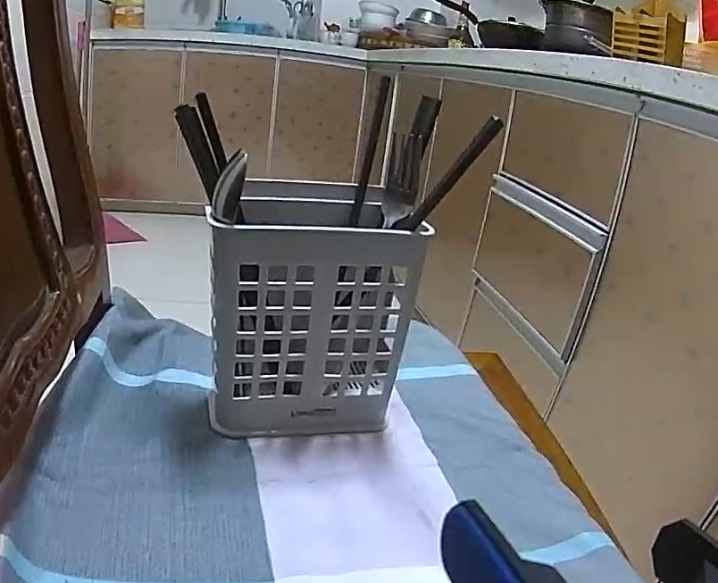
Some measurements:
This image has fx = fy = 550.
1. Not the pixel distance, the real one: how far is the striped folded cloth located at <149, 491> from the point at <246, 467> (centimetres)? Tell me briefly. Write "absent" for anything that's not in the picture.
Just about 7 cm.
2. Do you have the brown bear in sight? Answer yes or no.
No
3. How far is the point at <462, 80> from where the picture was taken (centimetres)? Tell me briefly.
137 cm.
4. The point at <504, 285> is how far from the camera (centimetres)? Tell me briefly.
114 cm.
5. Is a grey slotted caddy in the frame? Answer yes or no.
Yes
